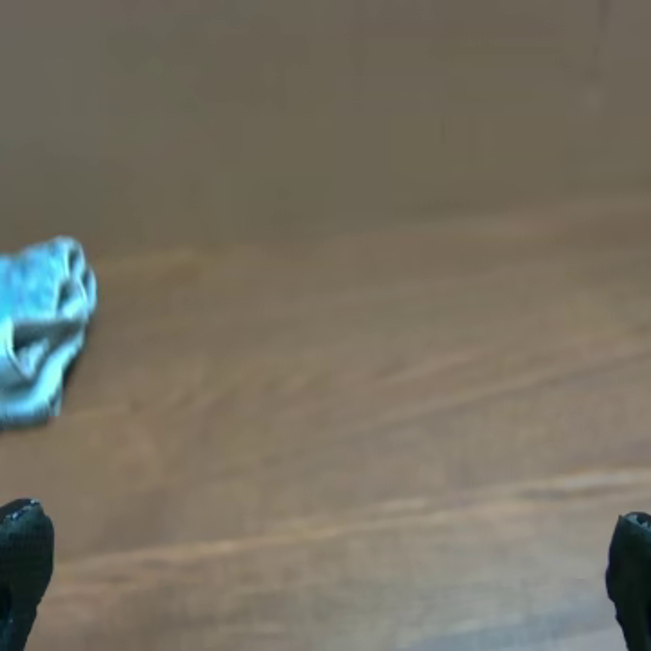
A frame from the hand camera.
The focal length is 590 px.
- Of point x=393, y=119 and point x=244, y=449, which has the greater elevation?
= point x=393, y=119
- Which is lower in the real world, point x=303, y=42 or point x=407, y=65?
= point x=407, y=65
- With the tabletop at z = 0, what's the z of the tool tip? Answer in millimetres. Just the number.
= 161
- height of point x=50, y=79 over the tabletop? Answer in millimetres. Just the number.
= 172
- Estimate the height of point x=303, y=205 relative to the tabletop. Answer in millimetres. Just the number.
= 26
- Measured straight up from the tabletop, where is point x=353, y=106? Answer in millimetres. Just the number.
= 119
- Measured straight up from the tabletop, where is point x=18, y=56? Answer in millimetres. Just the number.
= 192
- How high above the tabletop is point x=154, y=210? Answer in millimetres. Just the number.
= 42
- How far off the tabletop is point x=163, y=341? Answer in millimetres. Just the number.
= 0
